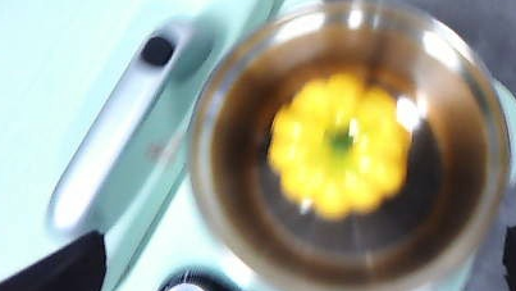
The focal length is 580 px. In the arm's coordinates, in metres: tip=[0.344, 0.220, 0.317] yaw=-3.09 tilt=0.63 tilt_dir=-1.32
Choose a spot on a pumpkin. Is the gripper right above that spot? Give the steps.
Pumpkin: at (339, 144)
Where the gripper would land: (350, 253)
Error right in the image ≈ -0.005 m
Error up in the image ≈ 0.056 m
Image right, in the arm's axes = (cos(yaw), sin(yaw)) = (cos(-3.09), sin(-3.09)) = (-0.999, -0.052)
Image up, in the arm's axes = (-sin(yaw), cos(yaw)) = (0.052, -0.999)
Move = error right × image right + error up × image up = -0.005 × (-0.999, -0.052) + 0.056 × (0.052, -0.999) = (0.008, -0.056) m
Goal = tip + move = (0.344, 0.220) + (0.008, -0.056) = (0.352, 0.164) m
Distance to move = √(0.008² + (-0.056)²) = 0.057 m
Lined up (within 0.02 m)? 0.057 ≥ 0.02, so no
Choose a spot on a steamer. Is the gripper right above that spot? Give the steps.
Steamer: at (475, 81)
Where the gripper would land: (350, 253)
Error right in the image ≈ 0.059 m
Error up in the image ≈ 0.077 m
Image right, in the arm's axes = (cos(yaw), sin(yaw)) = (cos(-3.09), sin(-3.09)) = (-0.999, -0.052)
Image up, in the arm's axes = (-sin(yaw), cos(yaw)) = (0.052, -0.999)
Move = error right × image right + error up × image up = 0.059 × (-0.999, -0.052) + 0.077 × (0.052, -0.999) = (-0.055, -0.080) m
Goal = tip + move = (0.344, 0.220) + (-0.055, -0.080) = (0.289, 0.140) m
Distance to move = √((-0.055)² + (-0.080)²) = 0.097 m
Lined up (within 0.02 m)? 0.097 ≥ 0.02, so no
